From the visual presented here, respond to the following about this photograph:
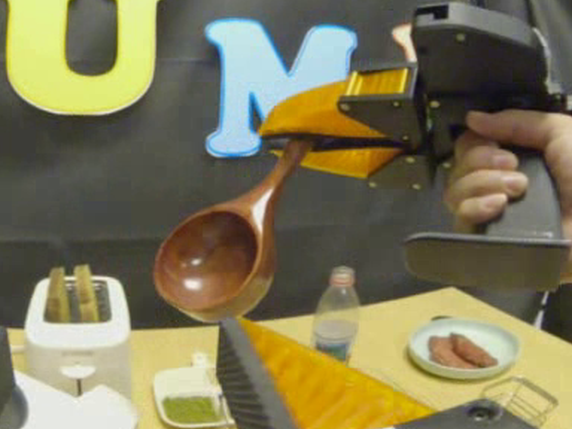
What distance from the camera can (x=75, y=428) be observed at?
334 millimetres

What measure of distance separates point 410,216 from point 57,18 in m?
0.974

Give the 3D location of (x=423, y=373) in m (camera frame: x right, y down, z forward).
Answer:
(0.266, 0.319, 0.783)

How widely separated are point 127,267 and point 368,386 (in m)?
0.906

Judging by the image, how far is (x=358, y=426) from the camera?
9.9cm

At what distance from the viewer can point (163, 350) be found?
0.834 m

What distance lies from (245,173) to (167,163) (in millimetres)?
171

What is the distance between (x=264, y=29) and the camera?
96.2cm

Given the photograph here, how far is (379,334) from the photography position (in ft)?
3.131

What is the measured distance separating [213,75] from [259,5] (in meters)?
0.215

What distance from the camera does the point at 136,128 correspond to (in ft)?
2.929

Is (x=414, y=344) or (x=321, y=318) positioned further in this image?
(x=414, y=344)

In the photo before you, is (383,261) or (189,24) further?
(383,261)

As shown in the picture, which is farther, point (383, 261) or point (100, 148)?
point (383, 261)

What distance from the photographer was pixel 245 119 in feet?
3.224

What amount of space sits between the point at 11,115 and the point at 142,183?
30.9cm

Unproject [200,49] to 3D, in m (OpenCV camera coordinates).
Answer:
(-0.166, -0.384, 0.913)

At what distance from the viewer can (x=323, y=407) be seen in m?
0.109

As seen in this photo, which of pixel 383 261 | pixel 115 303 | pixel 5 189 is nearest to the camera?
pixel 115 303

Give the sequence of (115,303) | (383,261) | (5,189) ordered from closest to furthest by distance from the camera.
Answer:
(115,303)
(5,189)
(383,261)

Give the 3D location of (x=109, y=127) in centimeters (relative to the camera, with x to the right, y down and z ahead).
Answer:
(-34.5, -19.3, 87.0)

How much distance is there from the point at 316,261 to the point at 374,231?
0.167 metres

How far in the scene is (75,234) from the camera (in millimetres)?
887
